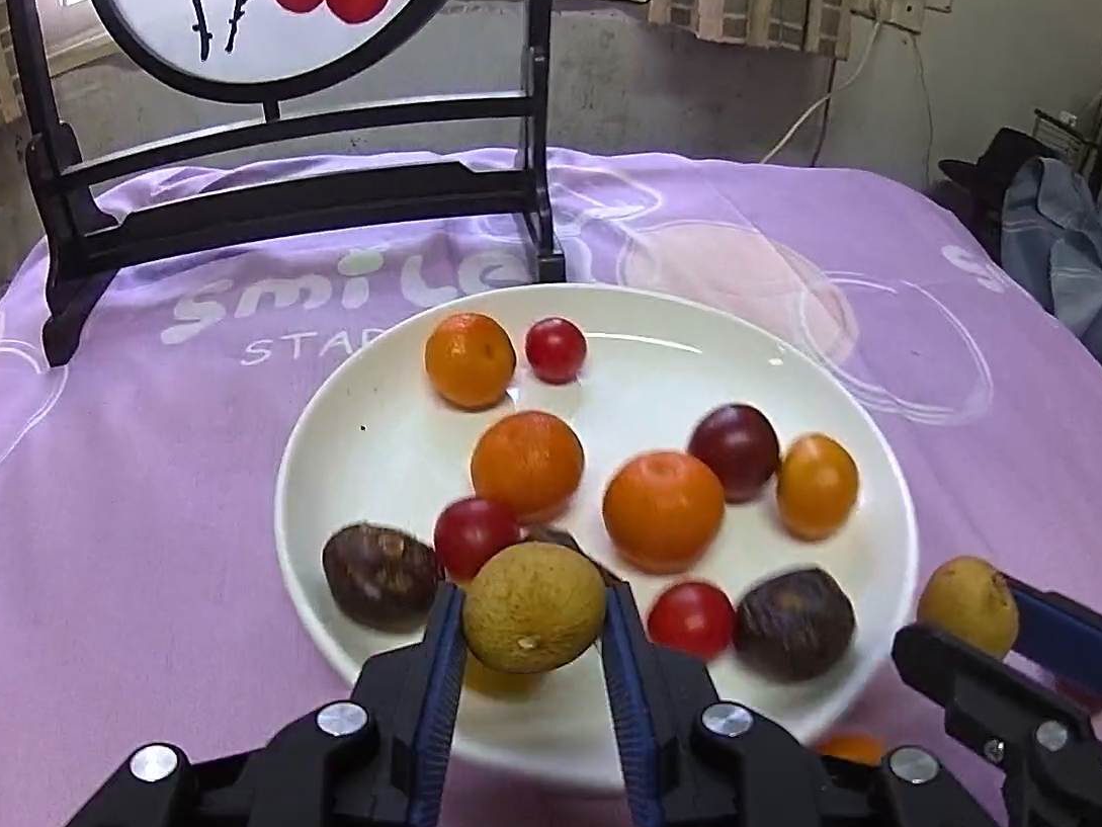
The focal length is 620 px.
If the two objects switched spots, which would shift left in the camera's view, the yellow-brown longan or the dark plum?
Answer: the dark plum
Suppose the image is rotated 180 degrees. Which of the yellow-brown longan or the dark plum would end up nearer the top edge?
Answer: the yellow-brown longan
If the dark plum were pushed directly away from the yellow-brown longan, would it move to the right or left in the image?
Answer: right
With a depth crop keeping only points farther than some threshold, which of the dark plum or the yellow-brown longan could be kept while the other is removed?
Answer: the dark plum
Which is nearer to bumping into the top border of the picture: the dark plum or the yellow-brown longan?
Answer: the dark plum
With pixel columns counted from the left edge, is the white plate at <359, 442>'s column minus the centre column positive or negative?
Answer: negative
